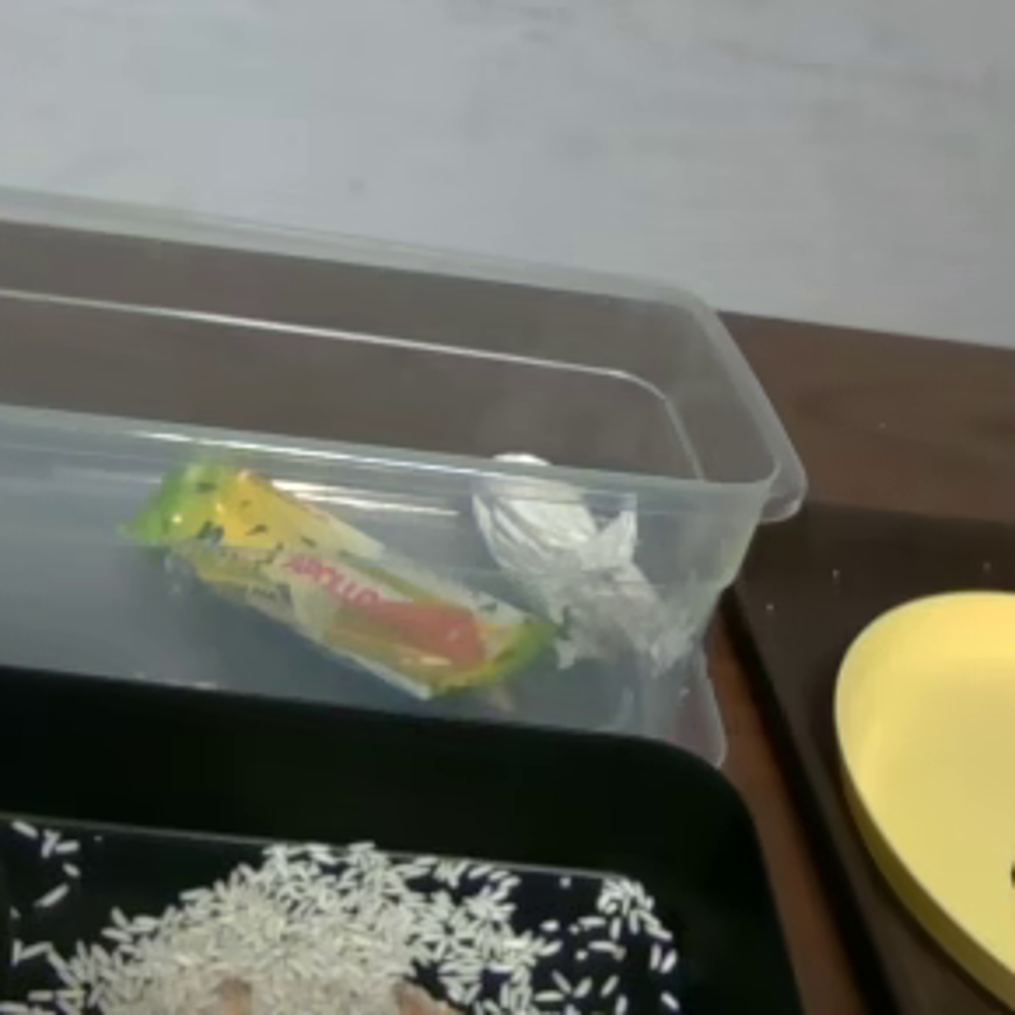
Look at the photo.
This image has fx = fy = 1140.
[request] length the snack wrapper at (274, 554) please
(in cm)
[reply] 10.2 cm
